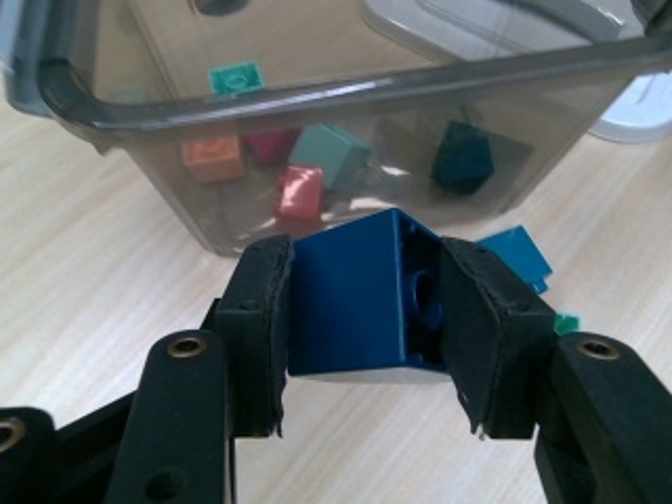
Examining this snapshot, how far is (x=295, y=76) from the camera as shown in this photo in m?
0.322

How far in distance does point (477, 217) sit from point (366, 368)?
0.629ft

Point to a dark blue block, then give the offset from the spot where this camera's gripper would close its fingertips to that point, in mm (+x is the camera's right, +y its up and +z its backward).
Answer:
(360,295), offset (-3, -2, 19)

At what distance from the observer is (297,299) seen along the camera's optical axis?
105mm

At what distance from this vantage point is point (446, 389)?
225mm

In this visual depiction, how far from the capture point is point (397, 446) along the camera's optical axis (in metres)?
0.213

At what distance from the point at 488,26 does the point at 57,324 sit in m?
0.347

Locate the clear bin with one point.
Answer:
(124, 103)

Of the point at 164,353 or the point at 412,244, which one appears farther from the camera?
the point at 412,244

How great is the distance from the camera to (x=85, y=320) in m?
0.238

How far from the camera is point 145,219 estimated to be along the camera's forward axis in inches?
10.54

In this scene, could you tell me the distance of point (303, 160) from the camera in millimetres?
181

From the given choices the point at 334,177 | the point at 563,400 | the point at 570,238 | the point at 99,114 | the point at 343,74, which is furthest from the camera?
the point at 343,74

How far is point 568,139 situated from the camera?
206 millimetres

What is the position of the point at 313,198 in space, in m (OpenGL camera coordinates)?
(-0.010, 0.025, -0.212)

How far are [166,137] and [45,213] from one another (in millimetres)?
181

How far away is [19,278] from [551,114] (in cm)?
28.0

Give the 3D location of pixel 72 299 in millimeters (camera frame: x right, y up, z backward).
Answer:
(-144, -26, -244)

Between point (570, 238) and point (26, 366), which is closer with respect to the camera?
point (26, 366)
